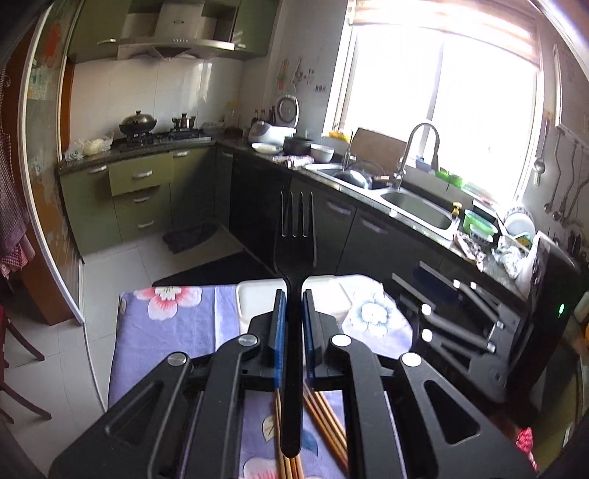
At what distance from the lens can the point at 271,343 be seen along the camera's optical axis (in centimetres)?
7.8

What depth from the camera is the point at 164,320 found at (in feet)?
1.21

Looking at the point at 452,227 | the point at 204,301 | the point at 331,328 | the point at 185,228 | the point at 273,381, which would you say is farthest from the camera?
the point at 185,228

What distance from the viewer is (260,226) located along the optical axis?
1480 millimetres

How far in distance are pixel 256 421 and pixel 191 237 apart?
1.74 meters

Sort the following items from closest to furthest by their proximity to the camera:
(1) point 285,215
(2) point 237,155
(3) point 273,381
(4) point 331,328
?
(3) point 273,381, (4) point 331,328, (1) point 285,215, (2) point 237,155

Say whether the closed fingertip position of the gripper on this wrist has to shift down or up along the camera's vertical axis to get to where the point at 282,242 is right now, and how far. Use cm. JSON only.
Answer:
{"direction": "up", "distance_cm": 3.4}

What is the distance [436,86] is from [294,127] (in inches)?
41.98

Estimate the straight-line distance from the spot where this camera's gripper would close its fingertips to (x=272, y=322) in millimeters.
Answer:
40

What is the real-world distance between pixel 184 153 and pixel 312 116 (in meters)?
1.00

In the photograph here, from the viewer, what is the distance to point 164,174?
1.35m

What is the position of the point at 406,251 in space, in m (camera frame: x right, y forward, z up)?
(0.431, 0.777, -0.039)

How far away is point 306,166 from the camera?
1163mm

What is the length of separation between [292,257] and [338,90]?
1.74 m

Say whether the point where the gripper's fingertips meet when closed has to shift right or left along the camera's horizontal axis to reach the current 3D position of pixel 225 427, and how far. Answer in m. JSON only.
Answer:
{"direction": "left", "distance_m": 0.017}

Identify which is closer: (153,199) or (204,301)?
(204,301)

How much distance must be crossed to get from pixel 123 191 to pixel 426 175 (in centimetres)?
189.6

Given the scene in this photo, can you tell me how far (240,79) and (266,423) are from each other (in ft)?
8.53

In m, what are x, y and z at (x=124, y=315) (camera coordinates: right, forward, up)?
(-0.341, 0.348, -0.150)

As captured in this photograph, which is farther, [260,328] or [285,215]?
[285,215]

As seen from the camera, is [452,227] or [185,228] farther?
[185,228]

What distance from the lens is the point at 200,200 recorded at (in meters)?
1.77

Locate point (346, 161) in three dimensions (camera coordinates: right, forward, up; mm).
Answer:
(341, 1332, 503)

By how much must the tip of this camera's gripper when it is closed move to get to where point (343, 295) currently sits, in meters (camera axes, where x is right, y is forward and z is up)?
(0.068, 0.160, -0.037)

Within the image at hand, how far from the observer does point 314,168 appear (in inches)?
45.90

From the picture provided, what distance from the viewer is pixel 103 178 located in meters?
1.08

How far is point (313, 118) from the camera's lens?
61.19 inches
